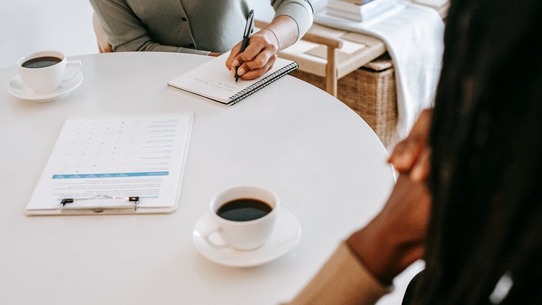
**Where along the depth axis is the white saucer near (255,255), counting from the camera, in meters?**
I'd estimate 1.12 metres.

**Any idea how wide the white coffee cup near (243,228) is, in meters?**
0.09 metres, roughly.

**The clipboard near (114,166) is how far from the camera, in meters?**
About 1.32 metres from the camera.

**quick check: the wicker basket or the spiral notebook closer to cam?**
The spiral notebook, I think.

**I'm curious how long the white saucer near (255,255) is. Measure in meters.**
Estimated 0.14 metres.

